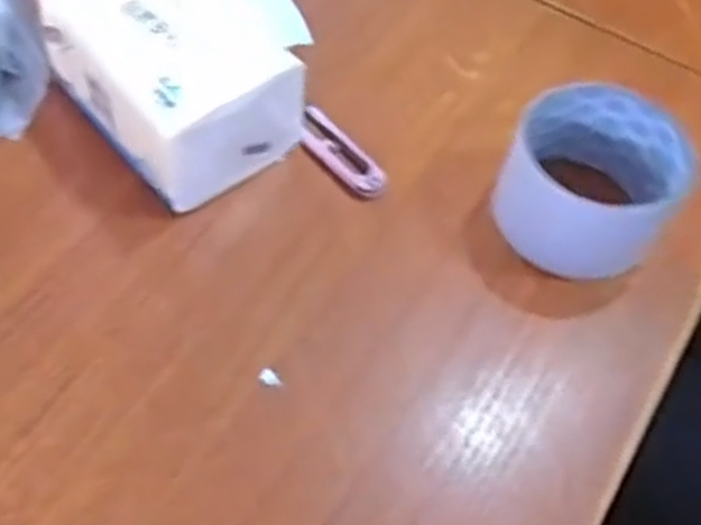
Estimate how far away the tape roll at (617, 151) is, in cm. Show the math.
Endpoints: (496, 182), (696, 180)
Real size ~ 10.5 cm
Size in the image = sqrt((696 - 496)**2 + (182 - 180)**2) = 200 px
Focal length ~ 870 px
Depth = focal length * real size / size in the image = 870 * 10.5 / 200 = 45.7 cm
